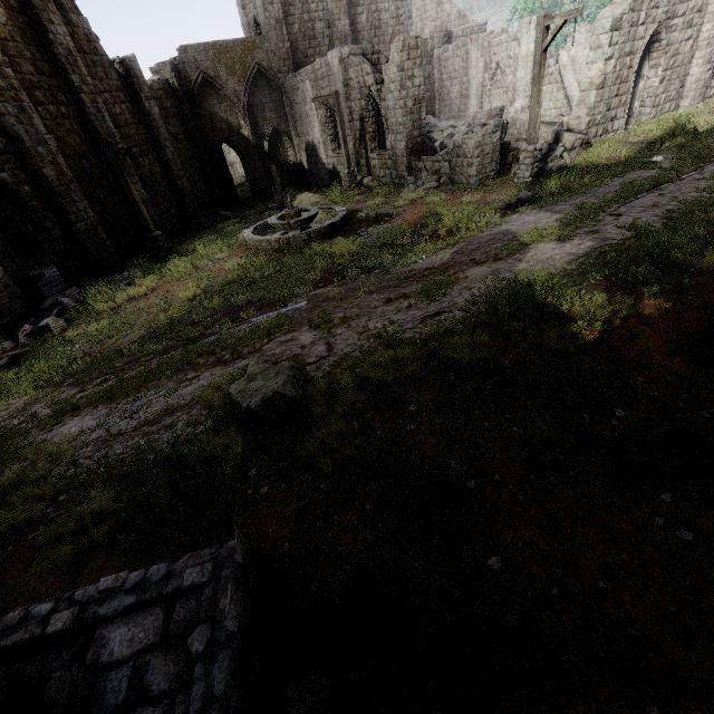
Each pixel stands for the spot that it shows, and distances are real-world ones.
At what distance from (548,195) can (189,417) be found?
41.1ft

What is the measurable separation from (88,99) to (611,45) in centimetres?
2245

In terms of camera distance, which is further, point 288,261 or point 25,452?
point 288,261

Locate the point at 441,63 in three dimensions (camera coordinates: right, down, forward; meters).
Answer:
(7.31, -25.51, 30.98)

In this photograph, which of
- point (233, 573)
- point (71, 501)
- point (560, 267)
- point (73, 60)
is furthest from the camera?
point (73, 60)

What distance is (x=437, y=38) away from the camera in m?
30.3

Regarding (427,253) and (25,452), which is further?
(427,253)

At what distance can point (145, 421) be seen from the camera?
6.31 metres

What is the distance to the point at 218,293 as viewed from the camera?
10750 millimetres

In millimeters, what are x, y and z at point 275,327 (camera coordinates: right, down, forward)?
(-1895, -683, 8250)

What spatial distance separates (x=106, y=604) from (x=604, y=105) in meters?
23.2

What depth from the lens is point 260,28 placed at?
27266 millimetres

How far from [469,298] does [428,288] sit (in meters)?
1.36

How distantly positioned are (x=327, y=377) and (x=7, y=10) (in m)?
19.0

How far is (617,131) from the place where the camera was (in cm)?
1736

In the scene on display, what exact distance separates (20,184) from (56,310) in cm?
506

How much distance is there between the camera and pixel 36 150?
12.9m

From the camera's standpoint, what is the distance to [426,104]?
32.6 m

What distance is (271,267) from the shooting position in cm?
1117

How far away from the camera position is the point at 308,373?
650 cm

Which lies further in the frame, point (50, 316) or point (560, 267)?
point (50, 316)

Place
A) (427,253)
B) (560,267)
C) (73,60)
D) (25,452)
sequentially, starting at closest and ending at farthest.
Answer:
(25,452), (560,267), (427,253), (73,60)

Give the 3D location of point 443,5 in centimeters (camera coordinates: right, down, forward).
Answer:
(823, -3349, 3397)
